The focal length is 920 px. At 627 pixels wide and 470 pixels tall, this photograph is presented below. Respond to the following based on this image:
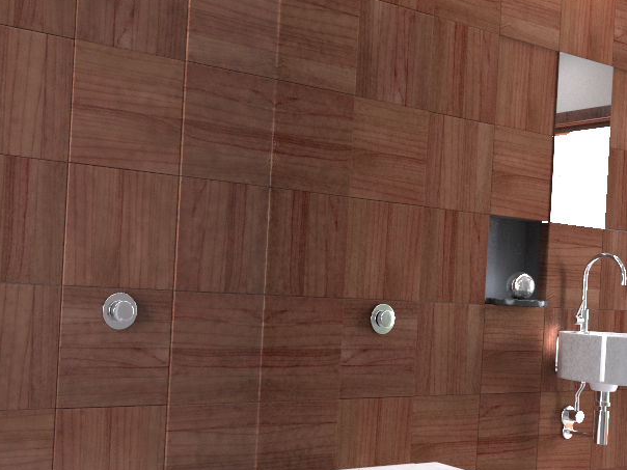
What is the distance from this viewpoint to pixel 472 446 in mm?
1979

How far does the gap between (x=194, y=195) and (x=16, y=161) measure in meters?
0.50

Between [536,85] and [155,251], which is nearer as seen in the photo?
[536,85]

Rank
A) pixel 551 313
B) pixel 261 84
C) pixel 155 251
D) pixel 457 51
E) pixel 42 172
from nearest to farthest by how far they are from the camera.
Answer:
pixel 551 313 → pixel 457 51 → pixel 42 172 → pixel 155 251 → pixel 261 84

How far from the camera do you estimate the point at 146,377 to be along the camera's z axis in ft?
8.17

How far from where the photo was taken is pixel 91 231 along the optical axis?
2410 mm

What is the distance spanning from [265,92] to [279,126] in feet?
0.35

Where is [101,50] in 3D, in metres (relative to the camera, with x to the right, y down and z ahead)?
(-0.56, -0.48, 2.44)

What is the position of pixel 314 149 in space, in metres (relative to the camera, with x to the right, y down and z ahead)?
(0.00, -0.23, 2.56)

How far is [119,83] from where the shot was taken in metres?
2.46

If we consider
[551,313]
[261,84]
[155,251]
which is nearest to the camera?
[551,313]

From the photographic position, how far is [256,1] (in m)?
2.71

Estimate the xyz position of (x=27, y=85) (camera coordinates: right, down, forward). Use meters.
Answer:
(-0.72, -0.37, 2.33)

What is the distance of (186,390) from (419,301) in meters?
0.78

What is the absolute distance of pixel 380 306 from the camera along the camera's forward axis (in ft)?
7.45

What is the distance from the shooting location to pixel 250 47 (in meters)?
2.69

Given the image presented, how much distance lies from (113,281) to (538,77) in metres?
1.21

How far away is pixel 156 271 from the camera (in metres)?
2.51

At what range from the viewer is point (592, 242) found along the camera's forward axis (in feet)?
5.81

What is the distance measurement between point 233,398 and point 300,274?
0.42m

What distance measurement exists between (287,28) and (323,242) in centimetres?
67

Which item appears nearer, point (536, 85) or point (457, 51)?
point (536, 85)

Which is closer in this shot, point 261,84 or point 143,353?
point 143,353
